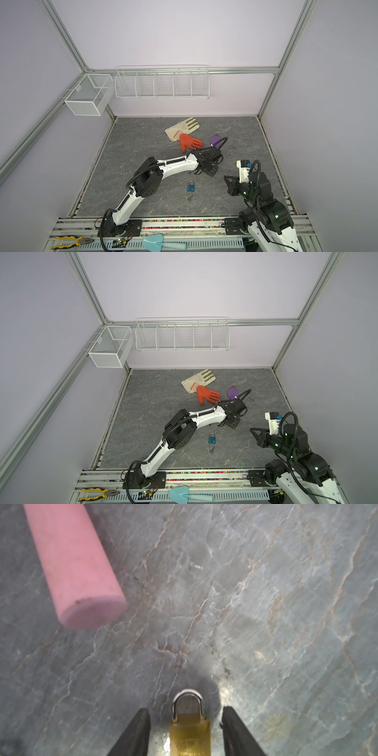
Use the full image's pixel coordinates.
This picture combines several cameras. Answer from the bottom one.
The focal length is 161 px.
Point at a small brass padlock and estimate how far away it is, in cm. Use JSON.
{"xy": [190, 738], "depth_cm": 9.3}
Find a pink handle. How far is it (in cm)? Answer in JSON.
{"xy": [70, 554], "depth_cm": 5.9}
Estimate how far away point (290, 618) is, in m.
0.106
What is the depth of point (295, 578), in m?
0.105
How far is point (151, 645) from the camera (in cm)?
9.9
